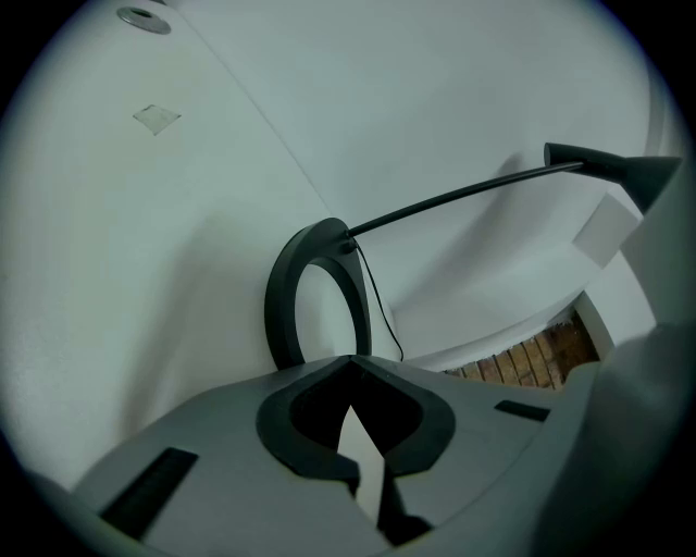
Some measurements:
(1) Which of these two is further from the camera: point (364,246), the stem at (457,195)?
Solution: Point (364,246).
(2) Please tell me the depth of point (363,256) as seen from the camera. [centimetres]
Solution: 30 centimeters.
(3) How far away does point (411,171) sit from the point where this was shot (centimetres)?
Solution: 20 centimeters.
